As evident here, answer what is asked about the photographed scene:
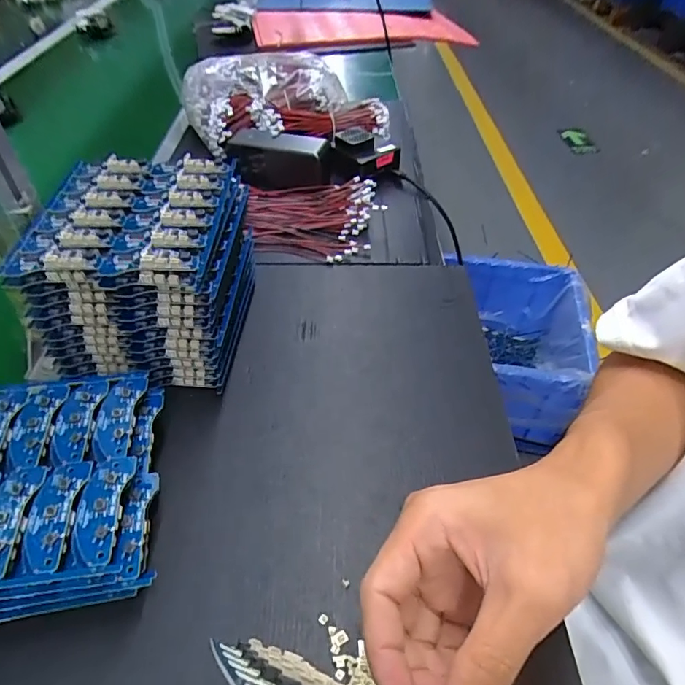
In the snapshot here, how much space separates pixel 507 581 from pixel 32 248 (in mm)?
352

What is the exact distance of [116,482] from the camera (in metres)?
0.265

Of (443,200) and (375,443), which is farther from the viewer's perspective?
(443,200)

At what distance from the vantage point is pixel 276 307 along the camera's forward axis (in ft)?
1.549

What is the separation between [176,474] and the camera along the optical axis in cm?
32.9

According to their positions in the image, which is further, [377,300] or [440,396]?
[377,300]

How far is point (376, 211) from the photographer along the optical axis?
55.6 cm

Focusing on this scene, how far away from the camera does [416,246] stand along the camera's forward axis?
1.783 ft

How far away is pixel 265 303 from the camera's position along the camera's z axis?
475 millimetres

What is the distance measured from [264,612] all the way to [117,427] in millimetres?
146

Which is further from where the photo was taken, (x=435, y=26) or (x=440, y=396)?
(x=435, y=26)

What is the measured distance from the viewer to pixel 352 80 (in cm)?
95.0

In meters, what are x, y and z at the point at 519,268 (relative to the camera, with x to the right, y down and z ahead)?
(0.464, -0.193, 1.291)

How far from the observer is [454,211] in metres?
1.891

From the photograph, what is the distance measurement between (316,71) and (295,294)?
0.405 m

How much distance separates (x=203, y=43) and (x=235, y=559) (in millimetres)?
1070

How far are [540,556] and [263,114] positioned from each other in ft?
2.065

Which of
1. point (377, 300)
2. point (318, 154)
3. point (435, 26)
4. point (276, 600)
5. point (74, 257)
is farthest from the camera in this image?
point (435, 26)

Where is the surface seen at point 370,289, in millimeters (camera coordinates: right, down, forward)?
(28, -52, 491)

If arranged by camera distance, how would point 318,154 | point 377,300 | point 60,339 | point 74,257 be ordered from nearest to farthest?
1. point 74,257
2. point 60,339
3. point 377,300
4. point 318,154

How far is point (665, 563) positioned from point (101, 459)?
1.297 feet

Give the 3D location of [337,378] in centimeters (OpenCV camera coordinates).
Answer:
(-0.5, 3.2, 40.5)

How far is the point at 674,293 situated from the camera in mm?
296
